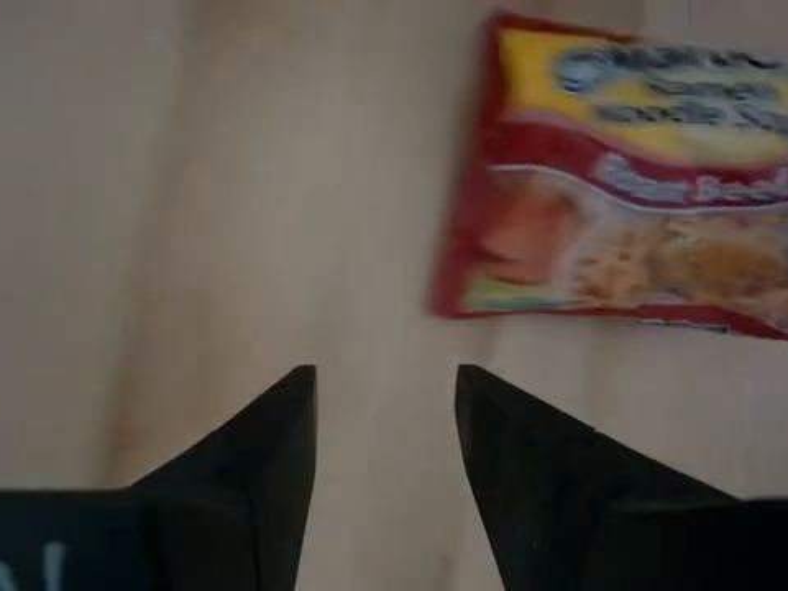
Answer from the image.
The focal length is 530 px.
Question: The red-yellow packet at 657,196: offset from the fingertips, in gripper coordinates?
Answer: right by 0.097m, up by 0.027m and forward by 0.086m

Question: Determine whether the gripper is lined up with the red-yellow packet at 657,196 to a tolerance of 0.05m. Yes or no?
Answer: no

